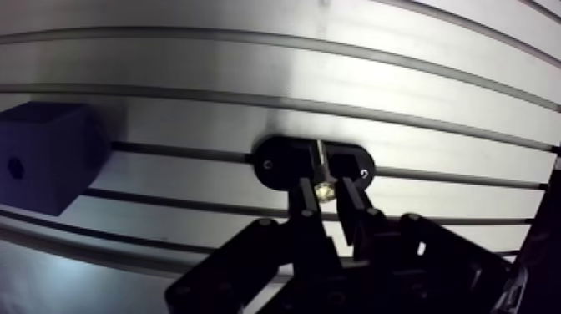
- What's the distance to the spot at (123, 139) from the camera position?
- around 26.1 centimeters
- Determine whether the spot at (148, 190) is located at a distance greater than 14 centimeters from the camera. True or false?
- true
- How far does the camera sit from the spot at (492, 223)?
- around 31.1 centimeters
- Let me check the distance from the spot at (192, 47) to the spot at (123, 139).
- around 10.1 centimeters
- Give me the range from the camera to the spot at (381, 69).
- around 24.6 centimeters
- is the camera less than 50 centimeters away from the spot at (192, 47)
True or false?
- true
